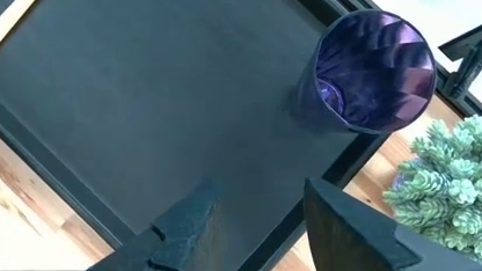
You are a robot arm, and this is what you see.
Which way in the image would the purple cup at (x=369, y=79) need to slide to cover the plant at (x=480, y=195), right or left?
Answer: Right.
Taking rightward in the camera view as positive, is the sideways position of the plant at (x=480, y=195) minus that of the gripper negative or positive?
Answer: Positive.
In a top-to-bottom list of what's in the photo, would the purple cup at (x=369, y=79) be placed after the plant at (x=480, y=195)?
Answer: No.
